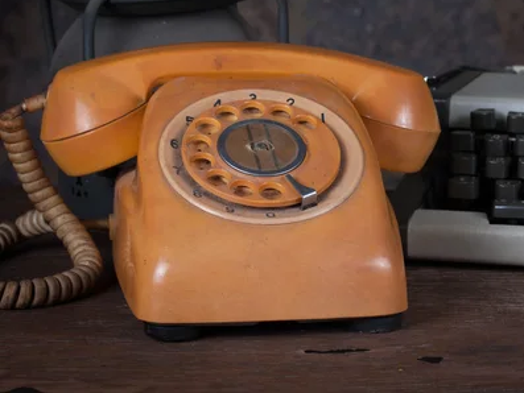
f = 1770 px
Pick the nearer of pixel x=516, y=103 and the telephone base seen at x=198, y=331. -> the telephone base seen at x=198, y=331
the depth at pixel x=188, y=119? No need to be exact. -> ~98 centimeters
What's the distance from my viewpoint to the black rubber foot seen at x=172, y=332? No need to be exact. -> ~93 centimeters
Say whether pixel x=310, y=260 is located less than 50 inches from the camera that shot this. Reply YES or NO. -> YES
